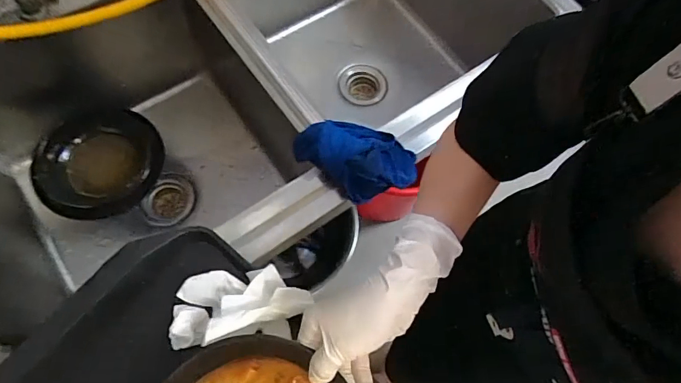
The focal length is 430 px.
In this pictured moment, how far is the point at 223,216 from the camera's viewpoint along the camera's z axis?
87.8cm

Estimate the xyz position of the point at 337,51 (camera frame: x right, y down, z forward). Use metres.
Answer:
(-0.007, -0.335, 1.034)

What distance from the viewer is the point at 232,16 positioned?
2.279ft

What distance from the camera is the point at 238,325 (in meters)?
0.384

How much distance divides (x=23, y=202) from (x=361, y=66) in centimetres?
74.8

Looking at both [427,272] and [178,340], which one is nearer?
[427,272]

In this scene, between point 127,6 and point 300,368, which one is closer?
point 300,368

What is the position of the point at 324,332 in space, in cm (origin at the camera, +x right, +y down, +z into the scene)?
(-1.2, 11.3, 34.5)

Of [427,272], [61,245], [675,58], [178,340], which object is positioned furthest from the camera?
[61,245]

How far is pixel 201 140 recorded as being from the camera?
1030mm

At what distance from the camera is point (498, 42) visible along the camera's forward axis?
1.133 m

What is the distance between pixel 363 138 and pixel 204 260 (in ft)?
0.897

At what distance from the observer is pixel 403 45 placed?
1.082 m

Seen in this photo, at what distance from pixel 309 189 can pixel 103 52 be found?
0.595 metres

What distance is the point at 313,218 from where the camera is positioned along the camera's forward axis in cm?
58.5

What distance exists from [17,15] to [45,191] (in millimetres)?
289

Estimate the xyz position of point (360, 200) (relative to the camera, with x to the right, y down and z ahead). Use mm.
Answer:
(28, 13, 603)

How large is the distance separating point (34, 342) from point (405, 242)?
386 millimetres

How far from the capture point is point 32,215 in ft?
2.692

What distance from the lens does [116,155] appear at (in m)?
0.814

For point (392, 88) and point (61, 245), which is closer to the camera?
point (61, 245)

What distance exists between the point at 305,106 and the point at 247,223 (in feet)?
0.647

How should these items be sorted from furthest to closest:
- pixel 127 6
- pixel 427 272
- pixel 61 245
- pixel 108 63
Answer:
pixel 108 63 → pixel 61 245 → pixel 127 6 → pixel 427 272
